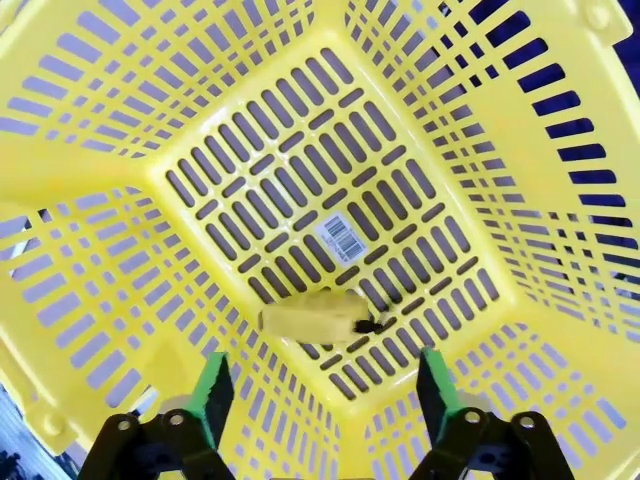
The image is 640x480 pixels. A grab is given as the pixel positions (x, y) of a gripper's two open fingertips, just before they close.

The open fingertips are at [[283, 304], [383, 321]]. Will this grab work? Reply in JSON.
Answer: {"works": false, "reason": "finger_hits_object"}

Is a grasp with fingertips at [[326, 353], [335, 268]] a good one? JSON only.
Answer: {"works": true}

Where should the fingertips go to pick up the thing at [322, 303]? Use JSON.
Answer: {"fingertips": [[287, 278], [362, 348]]}

